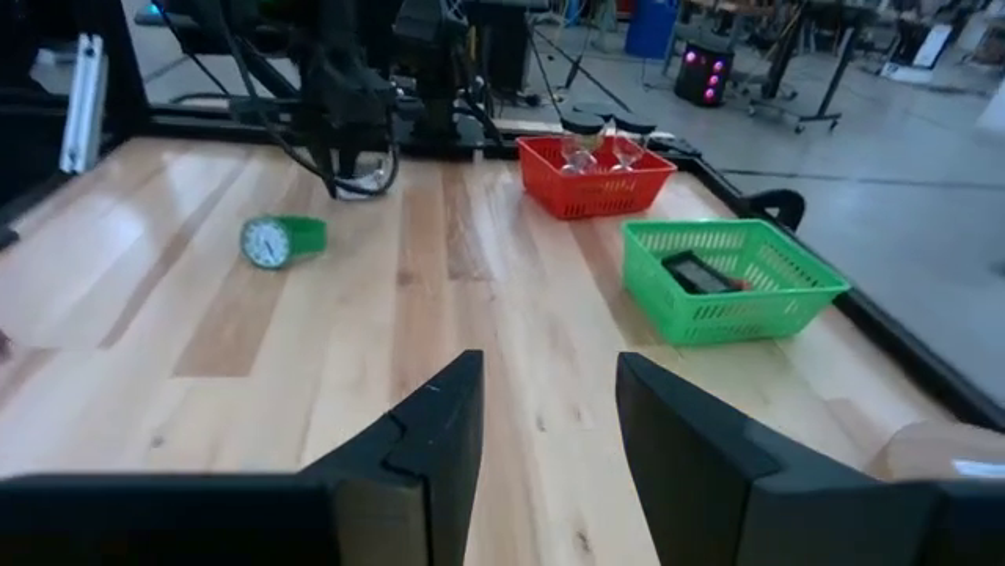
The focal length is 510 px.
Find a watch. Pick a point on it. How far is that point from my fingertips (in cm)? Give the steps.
Where the fingertips would meet: pixel (553, 372), depth ≈ 10.9 cm
Watch: pixel (280, 238), depth ≈ 41.1 cm
Ahead = object depth − fingertip depth = 41.1 − 10.9 = 30.2 cm
Right of the fingertips ≈ -19.1 cm
Down from the fingertips ≈ -5.6 cm
Total distance = √(ahead² + right² + down²) = √(30.2² + (-19.1)² + (-5.6)²) = 36.2 cm
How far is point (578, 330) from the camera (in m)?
0.40
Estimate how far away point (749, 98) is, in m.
4.75
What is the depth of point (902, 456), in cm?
29.0
